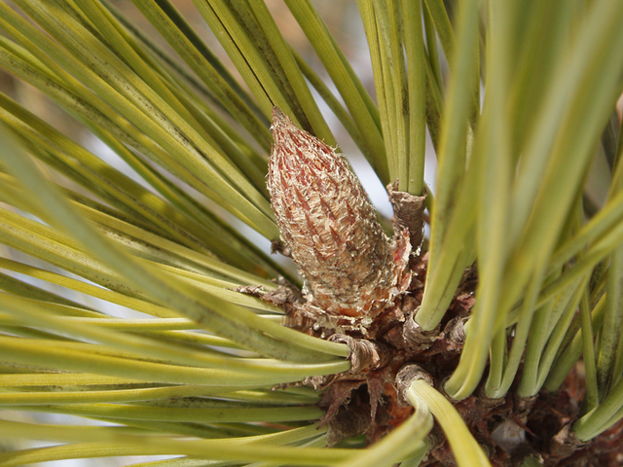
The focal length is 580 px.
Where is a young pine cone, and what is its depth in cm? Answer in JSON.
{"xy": [332, 228], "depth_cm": 5.5}
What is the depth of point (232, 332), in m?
0.038
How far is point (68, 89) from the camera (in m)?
0.058
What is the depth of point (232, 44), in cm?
5.4
